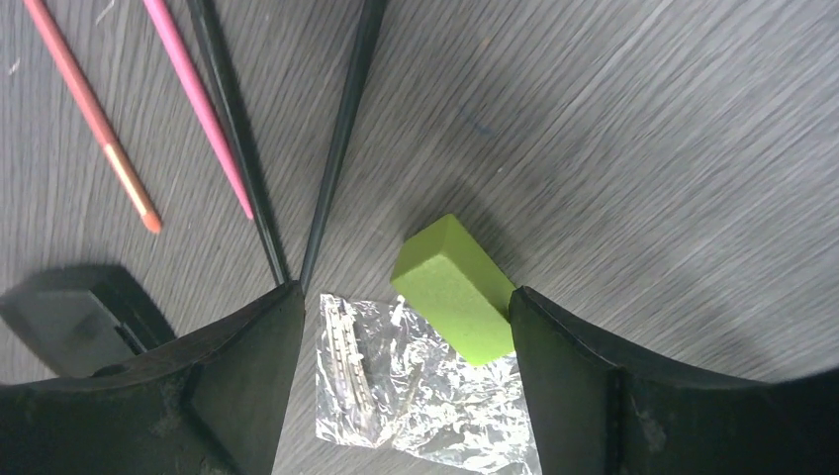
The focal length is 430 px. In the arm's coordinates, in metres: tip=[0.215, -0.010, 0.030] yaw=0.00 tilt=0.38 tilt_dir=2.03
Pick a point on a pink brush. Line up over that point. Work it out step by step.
Pink brush: pixel (193, 89)
Where the gripper would land: (405, 294)
Error right in the picture ≈ -0.074 m
Error up in the picture ≈ 0.063 m
Picture right, in the arm's axes = (cos(yaw), sin(yaw)) = (cos(0.00), sin(0.00)) = (1.000, 0.000)
Picture up, in the arm's axes = (-sin(yaw), cos(yaw)) = (0.000, 1.000)
Move = error right × picture right + error up × picture up = -0.074 × (1.000, 0.000) + 0.063 × (0.000, 1.000) = (-0.074, 0.063) m
Target = tip + move = (0.215, -0.010) + (-0.074, 0.063) = (0.141, 0.053) m
Length of the move = √((-0.074)² + 0.063²) = 0.097 m
Lined up before the move (within 0.02 m)? 0.097 ≥ 0.02, so no
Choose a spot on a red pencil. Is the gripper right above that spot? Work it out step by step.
Red pencil: pixel (45, 24)
Where the gripper would land: (405, 294)
Error right in the picture ≈ -0.120 m
Error up in the picture ≈ 0.082 m
Picture right, in the arm's axes = (cos(yaw), sin(yaw)) = (cos(0.00), sin(0.00)) = (1.000, 0.000)
Picture up, in the arm's axes = (-sin(yaw), cos(yaw)) = (0.000, 1.000)
Move = error right × picture right + error up × picture up = -0.120 × (1.000, 0.000) + 0.082 × (0.000, 1.000) = (-0.120, 0.082) m
Target = tip + move = (0.215, -0.010) + (-0.120, 0.082) = (0.095, 0.072) m
Length of the move = √((-0.120)² + 0.082²) = 0.145 m
Lined up (within 0.02 m)? 0.145 ≥ 0.02, so no
